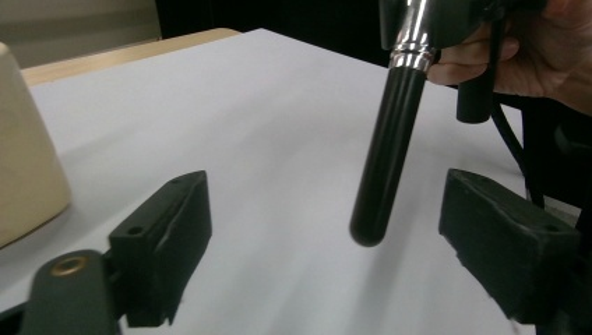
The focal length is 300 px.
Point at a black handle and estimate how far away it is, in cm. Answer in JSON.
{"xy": [405, 80], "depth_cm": 12.5}
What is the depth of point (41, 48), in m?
1.241
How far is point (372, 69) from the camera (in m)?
0.521
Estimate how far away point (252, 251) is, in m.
0.205
